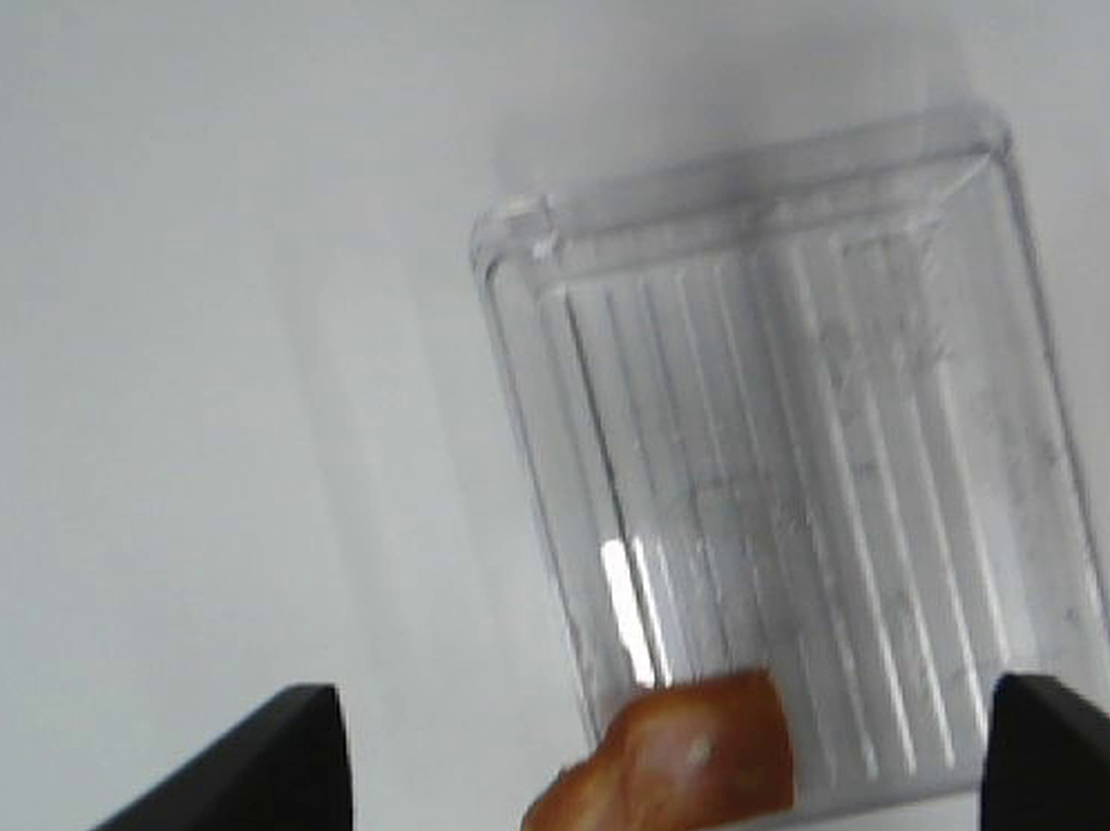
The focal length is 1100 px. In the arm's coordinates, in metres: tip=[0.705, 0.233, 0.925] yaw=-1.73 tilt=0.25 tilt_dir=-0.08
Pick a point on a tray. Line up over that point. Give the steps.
Tray: at (780, 380)
Spot straight below the gripper: (664, 503)
Offset right in the picture ~ 0.033 m
Offset up in the picture ~ 0.036 m
Picture right, in the arm's axes = (cos(yaw), sin(yaw)) = (cos(-1.73), sin(-1.73)) = (-0.159, -0.987)
Picture up, in the arm's axes = (-sin(yaw), cos(yaw)) = (0.987, -0.159)
Move = offset right * picture right + offset up * picture up = 0.033 * (-0.159, -0.987) + 0.036 * (0.987, -0.159) = (0.030, -0.038) m
Target = tip + move = (0.705, 0.233) + (0.030, -0.038) = (0.735, 0.195) m
Length of the move = sqrt(0.030**2 + (-0.038)**2) = 0.048 m
Lined up to begin with (within 0.02 m)? 0.048 >= 0.02, so no
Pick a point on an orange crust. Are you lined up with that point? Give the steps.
Orange crust: at (695, 756)
Spot straight below the gripper: (664, 503)
Offset right in the picture ~ 0.009 m
Offset up in the picture ~ -0.071 m
Picture right, in the arm's axes = (cos(yaw), sin(yaw)) = (cos(-1.73), sin(-1.73)) = (-0.159, -0.987)
Picture up, in the arm's axes = (-sin(yaw), cos(yaw)) = (0.987, -0.159)
Move = offset right * picture right + offset up * picture up = 0.009 * (-0.159, -0.987) + (-0.071) * (0.987, -0.159) = (-0.072, 0.002) m
Target = tip + move = (0.705, 0.233) + (-0.072, 0.002) = (0.633, 0.235) m
Length of the move = sqrt((-0.072)**2 + 0.002**2) = 0.072 m
Lined up (within 0.02 m)? 0.072 >= 0.02, so no
